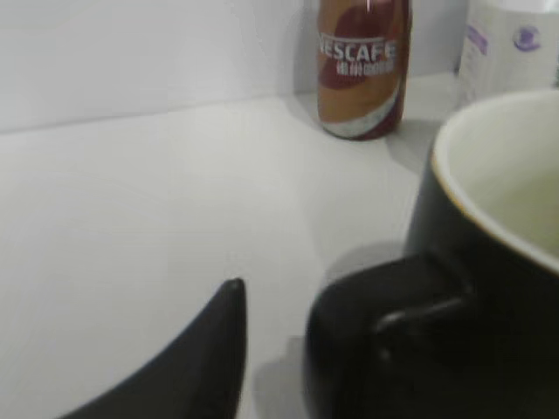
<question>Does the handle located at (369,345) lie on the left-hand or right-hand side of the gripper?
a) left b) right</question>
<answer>b)</answer>
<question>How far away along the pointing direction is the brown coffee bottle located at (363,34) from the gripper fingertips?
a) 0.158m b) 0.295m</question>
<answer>a)</answer>
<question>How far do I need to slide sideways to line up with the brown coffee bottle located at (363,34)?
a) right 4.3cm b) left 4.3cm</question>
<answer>a)</answer>
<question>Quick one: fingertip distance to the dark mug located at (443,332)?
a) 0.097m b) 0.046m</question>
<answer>b)</answer>
